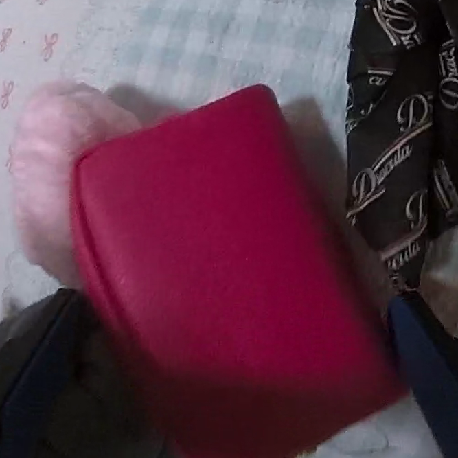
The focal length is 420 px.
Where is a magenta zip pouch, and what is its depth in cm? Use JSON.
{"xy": [226, 276], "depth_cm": 9.3}
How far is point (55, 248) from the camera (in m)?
0.120
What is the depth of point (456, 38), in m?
0.086
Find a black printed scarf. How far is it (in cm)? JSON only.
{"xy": [440, 97], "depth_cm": 8.9}
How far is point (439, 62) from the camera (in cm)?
8.9
